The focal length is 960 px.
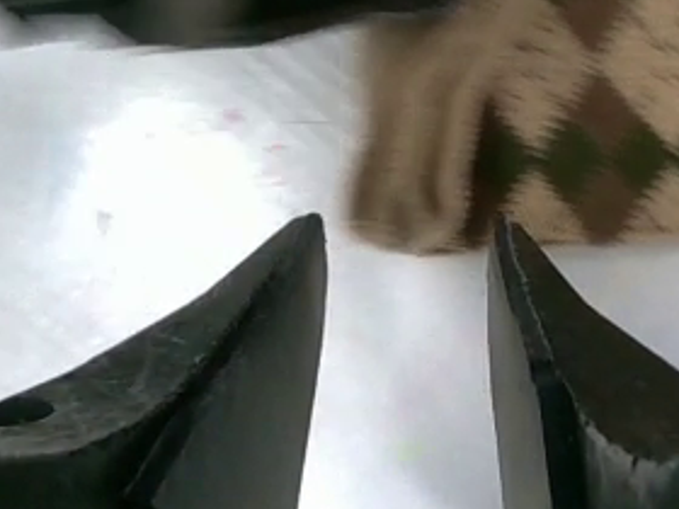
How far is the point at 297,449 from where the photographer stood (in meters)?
0.137

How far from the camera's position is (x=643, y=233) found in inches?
7.24

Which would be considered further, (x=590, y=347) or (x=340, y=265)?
(x=340, y=265)

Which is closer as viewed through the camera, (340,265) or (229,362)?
(229,362)

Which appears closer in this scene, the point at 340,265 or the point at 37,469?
the point at 37,469

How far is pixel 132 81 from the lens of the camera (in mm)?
205

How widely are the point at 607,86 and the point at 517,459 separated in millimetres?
96

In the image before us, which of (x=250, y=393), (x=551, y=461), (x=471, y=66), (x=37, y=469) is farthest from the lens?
(x=471, y=66)

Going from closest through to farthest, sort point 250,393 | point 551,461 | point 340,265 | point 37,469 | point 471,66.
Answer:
point 37,469 < point 551,461 < point 250,393 < point 471,66 < point 340,265

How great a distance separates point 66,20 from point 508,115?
0.102 meters

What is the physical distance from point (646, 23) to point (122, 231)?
117mm

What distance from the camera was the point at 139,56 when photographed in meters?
0.204

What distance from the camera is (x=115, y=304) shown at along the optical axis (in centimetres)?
21.1

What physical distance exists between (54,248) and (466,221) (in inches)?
3.51

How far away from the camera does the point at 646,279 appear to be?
0.193 m

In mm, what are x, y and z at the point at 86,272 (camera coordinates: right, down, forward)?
(-54, 3, 212)

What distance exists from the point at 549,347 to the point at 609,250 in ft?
0.349

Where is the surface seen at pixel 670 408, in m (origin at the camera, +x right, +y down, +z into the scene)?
(0.027, 0.012, 0.077)

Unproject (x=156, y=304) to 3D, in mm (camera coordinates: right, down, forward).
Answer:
(-38, 10, 210)

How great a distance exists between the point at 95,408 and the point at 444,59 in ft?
0.391

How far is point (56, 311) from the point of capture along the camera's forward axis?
21.4cm

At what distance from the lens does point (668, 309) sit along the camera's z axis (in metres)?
0.193

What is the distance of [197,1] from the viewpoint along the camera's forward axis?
0.307 ft
